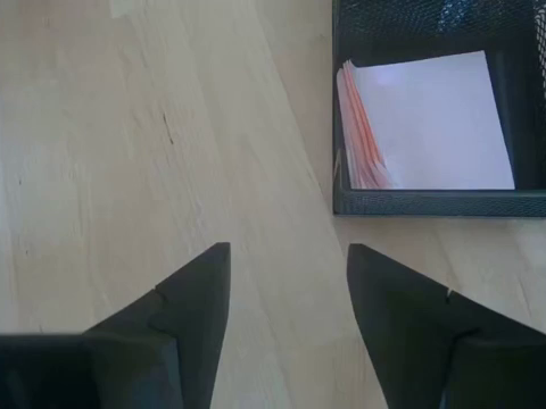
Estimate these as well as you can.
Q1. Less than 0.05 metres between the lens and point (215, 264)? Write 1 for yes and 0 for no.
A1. 0

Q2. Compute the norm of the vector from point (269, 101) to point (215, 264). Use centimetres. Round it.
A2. 16 centimetres

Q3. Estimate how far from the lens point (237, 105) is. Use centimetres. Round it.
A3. 23 centimetres

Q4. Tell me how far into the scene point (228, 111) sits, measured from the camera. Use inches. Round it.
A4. 9 inches

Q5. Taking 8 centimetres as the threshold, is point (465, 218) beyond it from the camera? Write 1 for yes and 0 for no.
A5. 1

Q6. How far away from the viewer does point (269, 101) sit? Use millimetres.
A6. 223 millimetres

